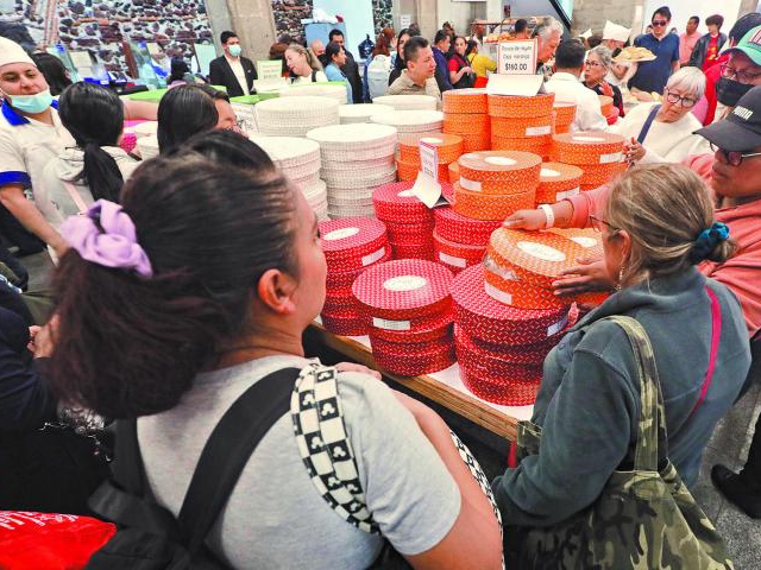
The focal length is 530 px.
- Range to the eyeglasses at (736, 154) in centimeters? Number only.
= 110.7
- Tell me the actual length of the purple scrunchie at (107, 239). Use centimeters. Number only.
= 9.8
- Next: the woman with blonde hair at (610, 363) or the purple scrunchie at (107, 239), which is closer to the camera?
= purple scrunchie
